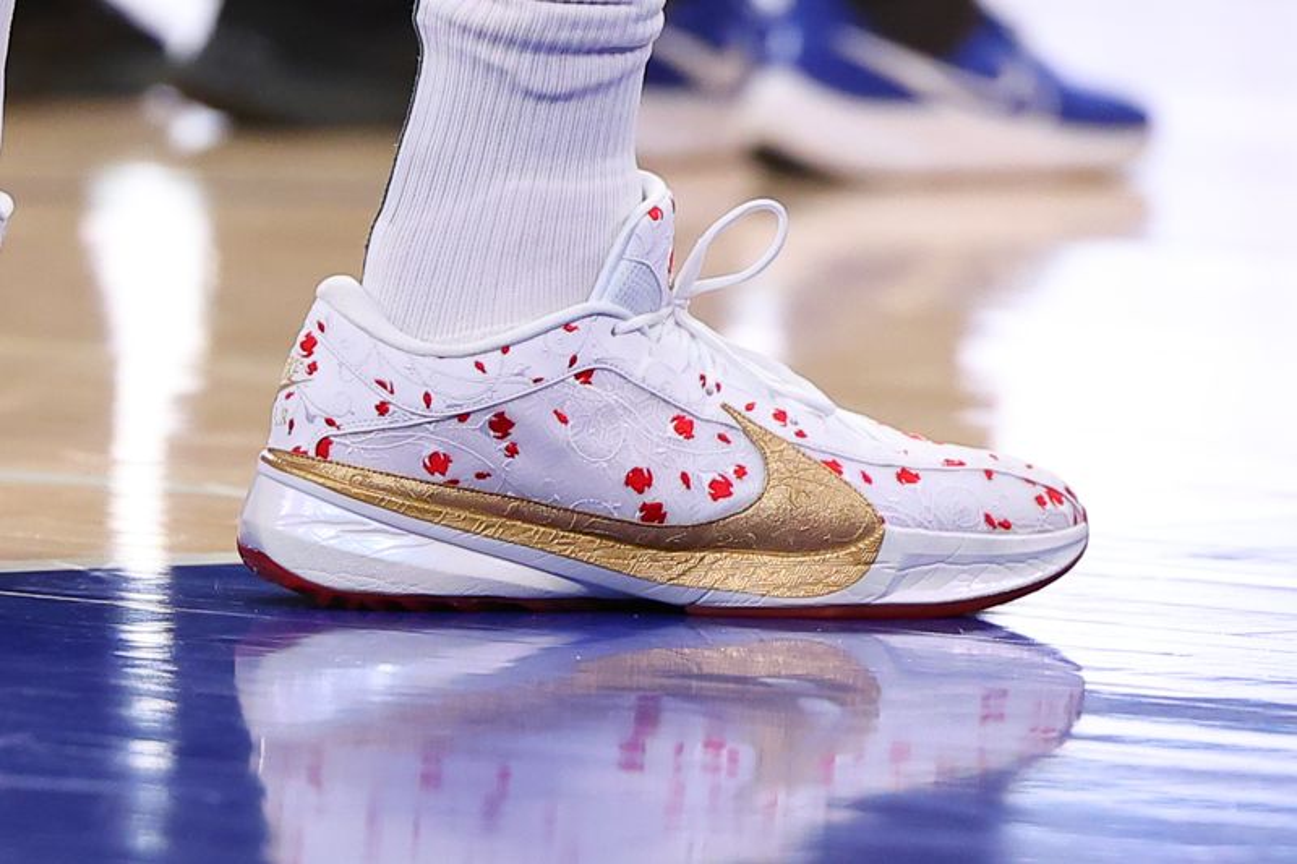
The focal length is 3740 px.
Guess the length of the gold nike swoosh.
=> 0.24 m
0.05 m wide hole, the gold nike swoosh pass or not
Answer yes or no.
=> No
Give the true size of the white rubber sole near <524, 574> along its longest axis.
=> 0.31 m
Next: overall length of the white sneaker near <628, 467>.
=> 0.31 m
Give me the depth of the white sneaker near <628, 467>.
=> 1.40 m
